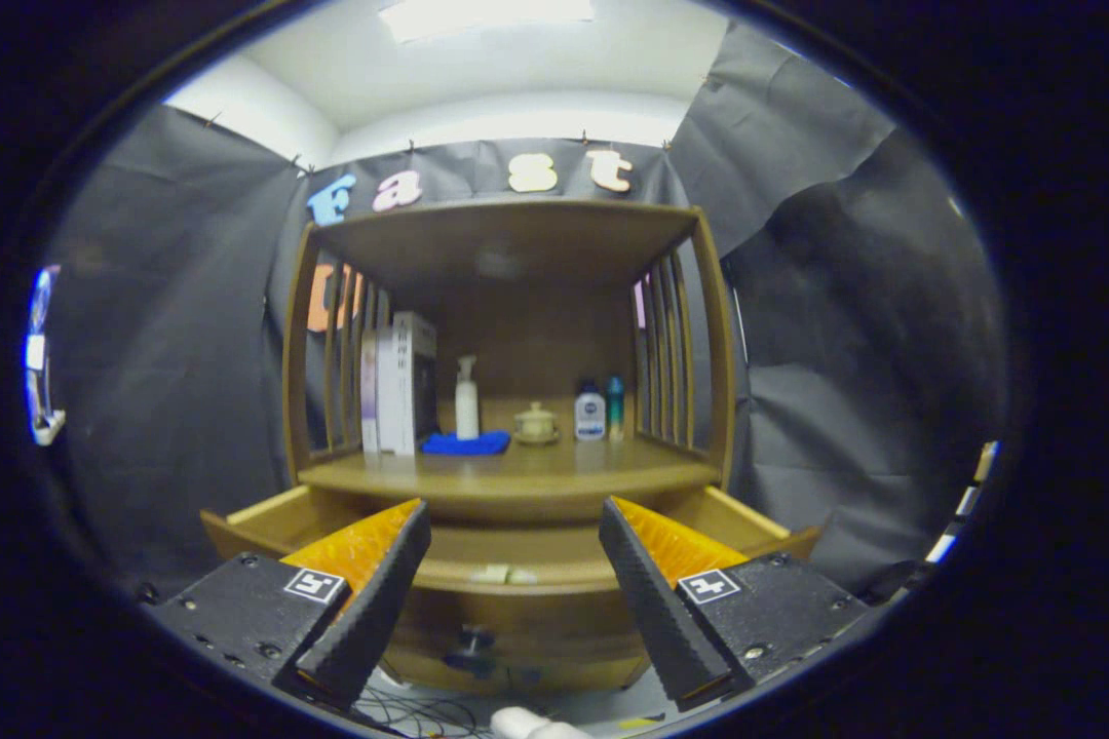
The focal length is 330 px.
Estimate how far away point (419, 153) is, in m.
0.975
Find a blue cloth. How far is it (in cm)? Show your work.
Pixel: (492, 442)
Edges: (422, 446), (509, 442)
Apparent size = √((509 − 422)² + (446 − 442)²) = 87 px
Real size ≈ 15.0 cm
Distance from the camera = focal length × real size ÷ apparent size = 330 × 15.0 ÷ 87 = 56.9 cm
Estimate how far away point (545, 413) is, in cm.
61.8
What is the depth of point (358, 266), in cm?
51.4
